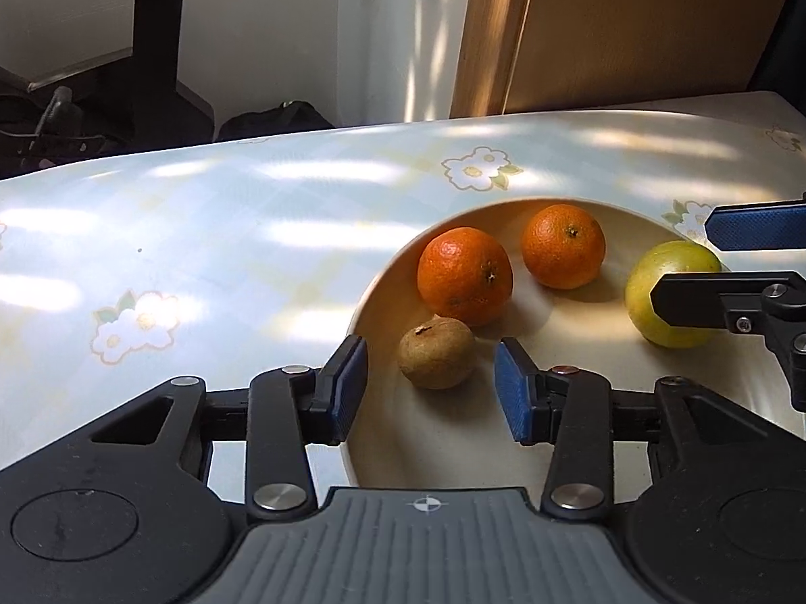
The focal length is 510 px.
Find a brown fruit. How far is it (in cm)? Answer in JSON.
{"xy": [436, 354], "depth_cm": 17.6}
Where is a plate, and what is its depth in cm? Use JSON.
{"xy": [596, 345], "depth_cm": 20.9}
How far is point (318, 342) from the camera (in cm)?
20.3
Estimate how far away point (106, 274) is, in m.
0.211
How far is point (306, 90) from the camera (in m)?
0.962
